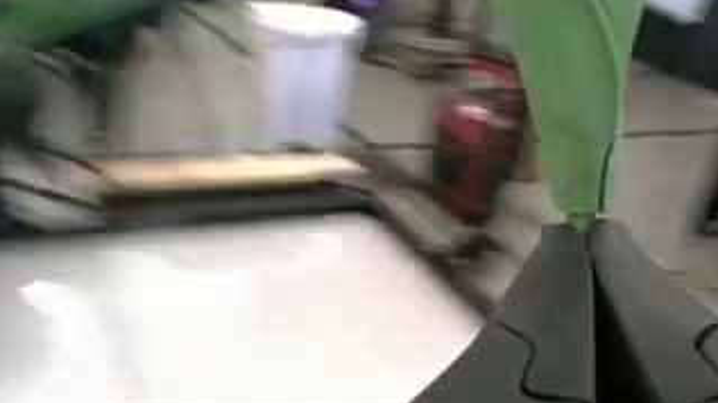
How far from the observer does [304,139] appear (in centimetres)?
347.6

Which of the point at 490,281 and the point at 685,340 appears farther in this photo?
the point at 490,281

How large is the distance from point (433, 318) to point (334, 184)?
28.0cm

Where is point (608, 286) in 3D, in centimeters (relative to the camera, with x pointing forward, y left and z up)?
(8.0, -2.8, -1.0)

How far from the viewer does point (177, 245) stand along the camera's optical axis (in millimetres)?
771

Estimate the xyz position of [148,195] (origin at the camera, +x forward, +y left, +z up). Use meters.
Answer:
(0.816, 0.210, 0.008)

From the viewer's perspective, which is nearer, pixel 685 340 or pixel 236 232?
pixel 685 340

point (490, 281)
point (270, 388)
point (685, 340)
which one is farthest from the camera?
point (490, 281)

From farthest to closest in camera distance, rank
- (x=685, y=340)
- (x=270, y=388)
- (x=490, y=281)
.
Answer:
(x=490, y=281) → (x=270, y=388) → (x=685, y=340)

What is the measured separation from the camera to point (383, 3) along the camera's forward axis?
5055 mm

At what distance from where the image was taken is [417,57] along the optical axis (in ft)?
16.347

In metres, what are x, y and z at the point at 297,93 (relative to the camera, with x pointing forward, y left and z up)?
(3.397, 0.260, 0.488)

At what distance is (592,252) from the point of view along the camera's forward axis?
0.090 m

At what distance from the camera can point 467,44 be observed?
5.025m

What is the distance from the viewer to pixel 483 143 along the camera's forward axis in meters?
3.112

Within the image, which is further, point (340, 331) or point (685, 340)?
point (340, 331)

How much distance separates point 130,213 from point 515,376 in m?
0.766

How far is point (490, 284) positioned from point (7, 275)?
427 millimetres

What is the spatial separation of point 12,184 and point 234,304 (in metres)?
0.234

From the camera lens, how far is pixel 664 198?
3.436 metres

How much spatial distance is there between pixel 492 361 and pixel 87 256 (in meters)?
0.712

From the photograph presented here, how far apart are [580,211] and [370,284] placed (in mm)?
624

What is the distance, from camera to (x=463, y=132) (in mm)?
3164
